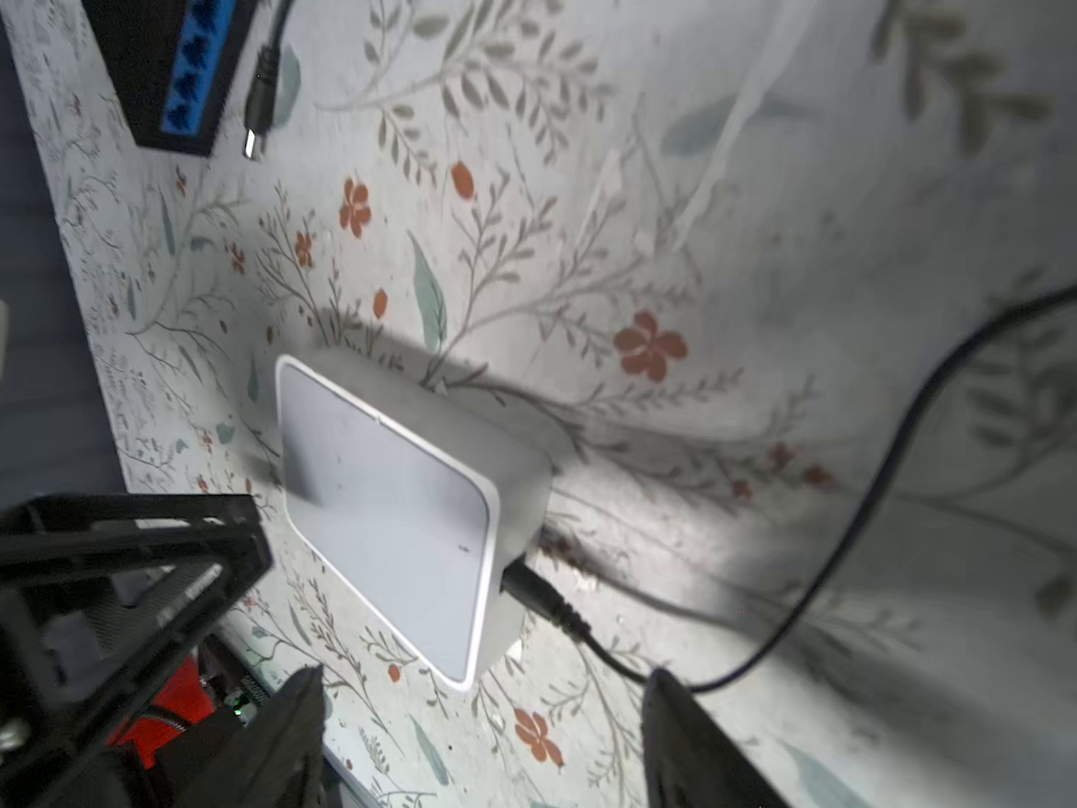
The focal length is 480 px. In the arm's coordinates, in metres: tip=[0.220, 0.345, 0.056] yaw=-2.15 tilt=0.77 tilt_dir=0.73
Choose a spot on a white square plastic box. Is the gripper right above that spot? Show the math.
White square plastic box: pixel (394, 513)
Where the gripper would land: (568, 613)
Gap right in the picture ≈ -0.053 m
Gap up in the picture ≈ 0.012 m
Picture right, in the arm's axes = (cos(yaw), sin(yaw)) = (cos(-2.15), sin(-2.15)) = (-0.547, -0.837)
Picture up, in the arm's axes = (-sin(yaw), cos(yaw)) = (0.837, -0.547)
Move = gap right · picture right + gap up · picture up = -0.053 · (-0.547, -0.837) + 0.012 · (0.837, -0.547) = (0.039, 0.038) m
New position = tip + move = (0.220, 0.345) + (0.039, 0.038) = (0.259, 0.383) m
Distance to move = √(0.039² + 0.038²) = 0.054 m
Lined up (within 0.02 m)? 0.054 ≥ 0.02, so no
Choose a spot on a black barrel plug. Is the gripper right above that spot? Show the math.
Black barrel plug: pixel (533, 592)
Where the gripper would land: (568, 613)
Gap right in the picture ≈ -0.009 m
Gap up in the picture ≈ 0.003 m
Picture right, in the arm's axes = (cos(yaw), sin(yaw)) = (cos(-2.15), sin(-2.15)) = (-0.547, -0.837)
Picture up, in the arm's axes = (-sin(yaw), cos(yaw)) = (0.837, -0.547)
Move = gap right · picture right + gap up · picture up = -0.009 · (-0.547, -0.837) + 0.003 · (0.837, -0.547) = (0.007, 0.006) m
New position = tip + move = (0.220, 0.345) + (0.007, 0.006) = (0.227, 0.351) m
Distance to move = √(0.007² + 0.006²) = 0.009 m
Lined up (within 0.02 m)? 0.009 < 0.02, so yes
